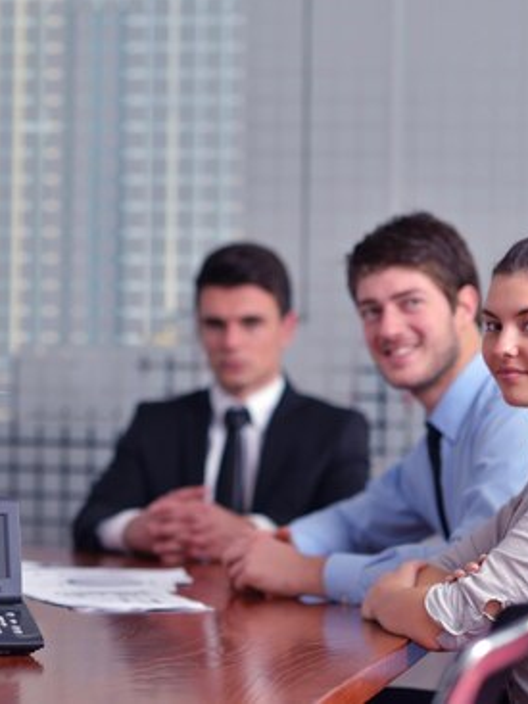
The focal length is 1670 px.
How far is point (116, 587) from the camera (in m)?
3.174
